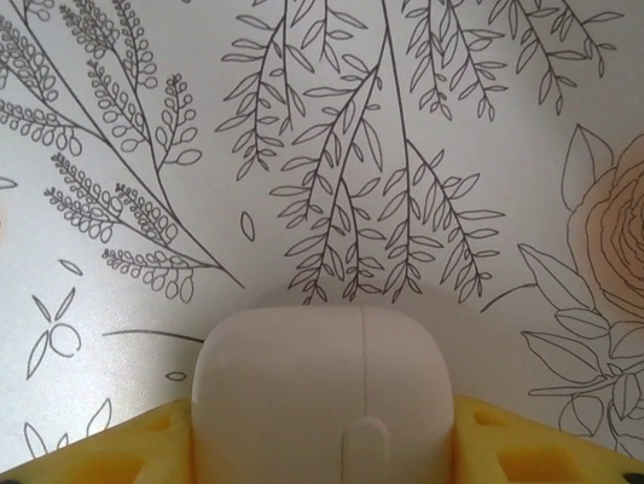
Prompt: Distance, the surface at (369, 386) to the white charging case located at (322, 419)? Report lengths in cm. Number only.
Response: 0.9

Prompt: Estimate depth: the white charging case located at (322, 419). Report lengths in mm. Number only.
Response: 74

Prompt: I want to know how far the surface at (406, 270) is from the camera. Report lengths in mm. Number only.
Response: 93

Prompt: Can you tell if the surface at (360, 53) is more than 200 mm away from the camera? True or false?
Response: false

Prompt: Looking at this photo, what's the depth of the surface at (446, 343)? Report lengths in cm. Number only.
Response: 9.4

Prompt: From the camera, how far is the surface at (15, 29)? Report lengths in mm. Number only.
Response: 88

